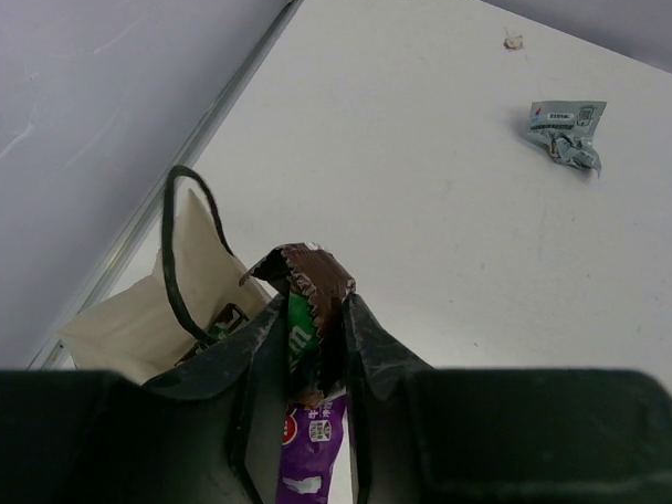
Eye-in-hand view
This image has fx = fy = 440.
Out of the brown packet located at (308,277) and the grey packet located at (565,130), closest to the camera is the brown packet.
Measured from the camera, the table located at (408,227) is 45.5 cm away.
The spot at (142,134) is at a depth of 43.1 cm.
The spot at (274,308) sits 12.7 cm from the camera.
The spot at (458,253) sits 44.9 cm from the camera.
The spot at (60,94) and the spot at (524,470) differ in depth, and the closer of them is the spot at (524,470).
